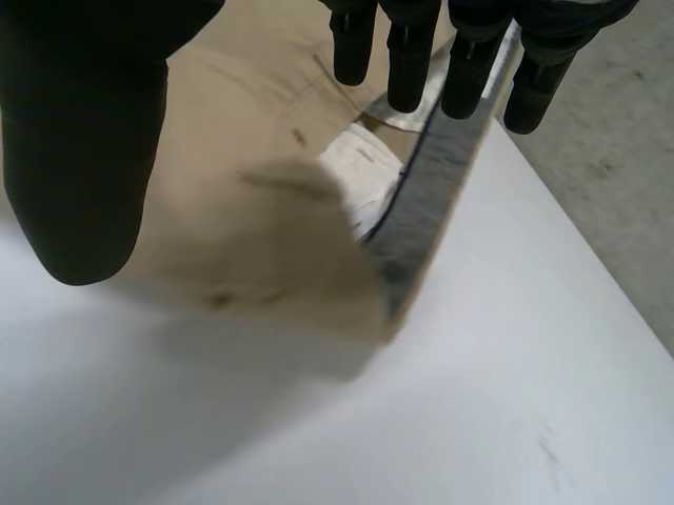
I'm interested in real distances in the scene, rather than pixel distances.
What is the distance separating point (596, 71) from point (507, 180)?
0.20 meters

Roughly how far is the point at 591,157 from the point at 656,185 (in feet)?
0.29

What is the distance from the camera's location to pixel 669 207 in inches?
20.42

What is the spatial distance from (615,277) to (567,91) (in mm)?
273

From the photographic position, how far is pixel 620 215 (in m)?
0.56

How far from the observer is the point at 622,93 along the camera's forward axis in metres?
0.54

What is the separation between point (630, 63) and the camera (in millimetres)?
533

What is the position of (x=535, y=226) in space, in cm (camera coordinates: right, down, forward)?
(25.2, -2.8, 51.6)

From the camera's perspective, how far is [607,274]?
0.56 metres

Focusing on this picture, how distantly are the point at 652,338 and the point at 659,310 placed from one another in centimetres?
4.3

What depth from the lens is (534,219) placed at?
1.724 ft

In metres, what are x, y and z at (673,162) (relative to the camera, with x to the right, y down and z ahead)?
(0.424, -0.108, 0.512)

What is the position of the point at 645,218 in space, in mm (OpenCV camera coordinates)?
(409, -40, 539)

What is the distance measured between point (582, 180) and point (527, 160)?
0.276 feet

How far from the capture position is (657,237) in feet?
1.75

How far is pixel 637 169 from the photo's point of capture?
53.9 centimetres

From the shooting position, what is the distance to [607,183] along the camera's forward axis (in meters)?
0.57
